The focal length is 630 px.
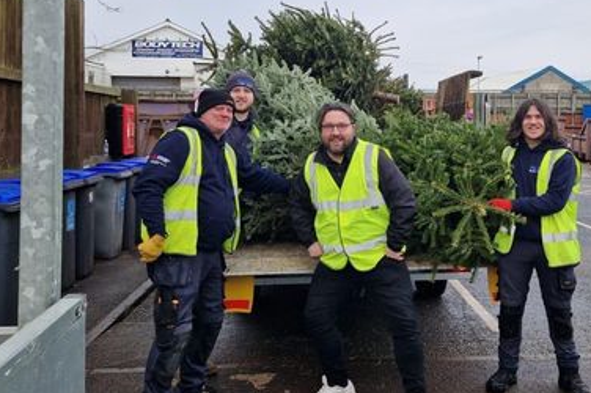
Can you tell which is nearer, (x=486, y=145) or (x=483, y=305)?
(x=486, y=145)

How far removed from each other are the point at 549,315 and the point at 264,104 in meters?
2.93

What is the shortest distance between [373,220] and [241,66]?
2.92 metres

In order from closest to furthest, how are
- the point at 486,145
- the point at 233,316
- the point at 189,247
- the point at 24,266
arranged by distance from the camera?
the point at 24,266
the point at 189,247
the point at 486,145
the point at 233,316

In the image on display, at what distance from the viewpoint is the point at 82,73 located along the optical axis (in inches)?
336

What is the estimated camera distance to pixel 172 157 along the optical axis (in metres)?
3.55

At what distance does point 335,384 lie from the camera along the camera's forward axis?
4041 millimetres

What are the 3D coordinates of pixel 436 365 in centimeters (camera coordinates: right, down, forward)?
(105, 125, 467)

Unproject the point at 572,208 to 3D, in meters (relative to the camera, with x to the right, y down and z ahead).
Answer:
(1.80, 0.08, 3.93)

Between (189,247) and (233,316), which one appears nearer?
(189,247)

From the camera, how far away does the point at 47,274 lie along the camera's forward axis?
1.90 m

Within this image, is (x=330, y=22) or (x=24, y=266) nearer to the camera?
(x=24, y=266)

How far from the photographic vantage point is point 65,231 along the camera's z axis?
6866mm

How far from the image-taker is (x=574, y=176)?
3.87 meters

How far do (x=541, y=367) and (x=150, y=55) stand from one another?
126 ft

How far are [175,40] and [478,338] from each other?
38.8 metres

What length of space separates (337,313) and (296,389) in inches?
30.8

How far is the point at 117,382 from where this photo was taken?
4608 mm

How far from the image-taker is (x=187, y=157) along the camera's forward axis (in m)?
3.59

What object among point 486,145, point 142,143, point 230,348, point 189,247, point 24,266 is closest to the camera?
point 24,266

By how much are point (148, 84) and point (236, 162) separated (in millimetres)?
36407

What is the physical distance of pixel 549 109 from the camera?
4.13m

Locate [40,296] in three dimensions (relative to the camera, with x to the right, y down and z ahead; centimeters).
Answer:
(-72, 28, 190)
